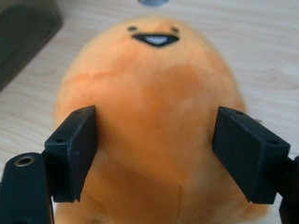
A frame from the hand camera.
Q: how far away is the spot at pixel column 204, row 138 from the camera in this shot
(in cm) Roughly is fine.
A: Roughly 12 centimeters.
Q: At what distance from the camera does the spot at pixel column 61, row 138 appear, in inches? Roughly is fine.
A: Roughly 3 inches.
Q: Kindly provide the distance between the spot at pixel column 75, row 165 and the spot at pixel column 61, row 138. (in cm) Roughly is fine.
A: Roughly 1 centimeter.
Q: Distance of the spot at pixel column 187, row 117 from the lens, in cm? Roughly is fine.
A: Roughly 12 centimeters.
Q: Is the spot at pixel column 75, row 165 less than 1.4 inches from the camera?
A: No.
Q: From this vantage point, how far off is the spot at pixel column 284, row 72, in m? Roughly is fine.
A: Roughly 0.21 meters.
